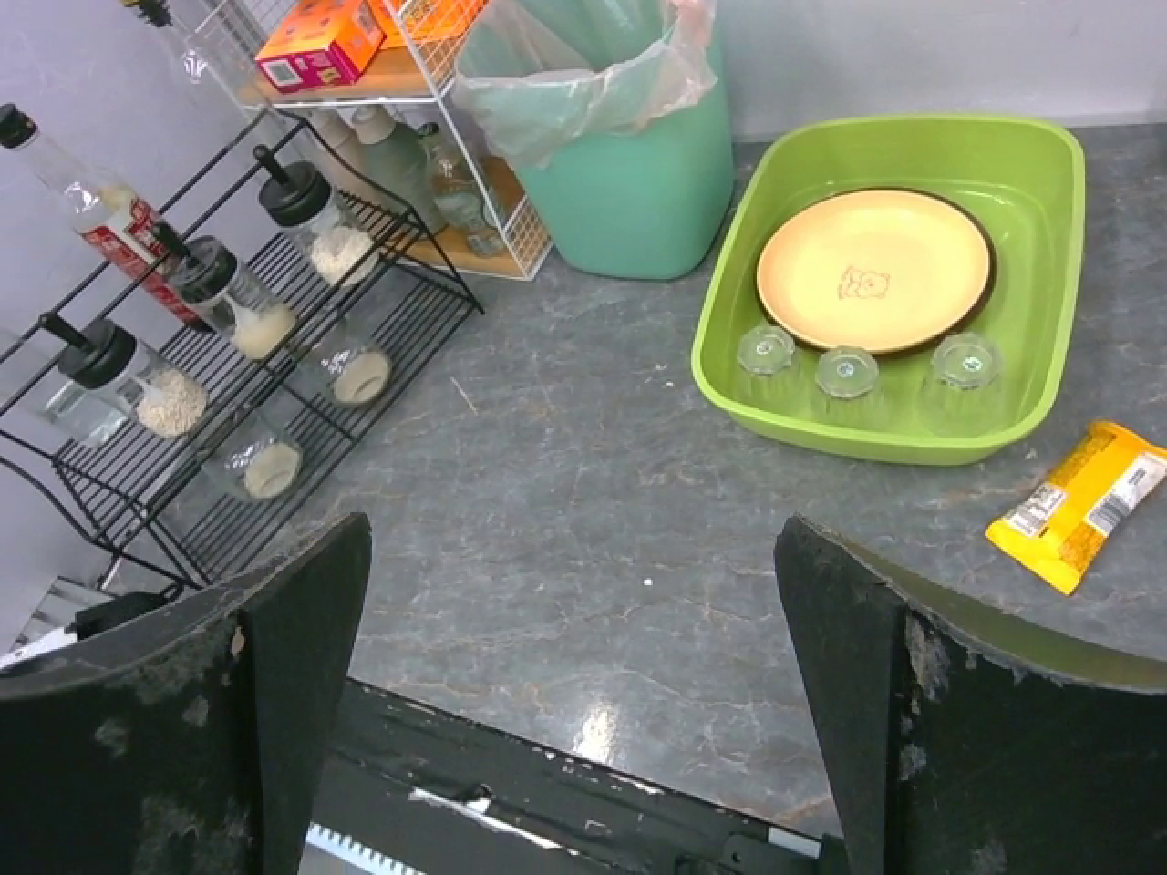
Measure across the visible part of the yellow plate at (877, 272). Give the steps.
Physical span ≈ 20.2 cm
Edges: (757, 271), (992, 271)
Apparent span = 992 - 757 = 235 px
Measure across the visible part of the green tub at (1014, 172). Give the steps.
Physical span ≈ 28.4 cm
Edges: (720, 257), (1074, 307)
Apparent span = √((1074 - 720)² + (307 - 257)²) = 358 px
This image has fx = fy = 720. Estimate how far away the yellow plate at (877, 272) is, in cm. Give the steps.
Distance from the camera = focal length · physical span / apparent span = 720 · 20.2 / 235 = 61.9 cm
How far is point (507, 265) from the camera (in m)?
0.849
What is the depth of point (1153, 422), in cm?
54.6
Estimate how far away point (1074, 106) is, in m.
0.727
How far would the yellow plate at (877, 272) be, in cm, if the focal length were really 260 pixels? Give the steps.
Distance from the camera = focal length · physical span / apparent span = 260 · 20.2 / 235 = 22.3 cm
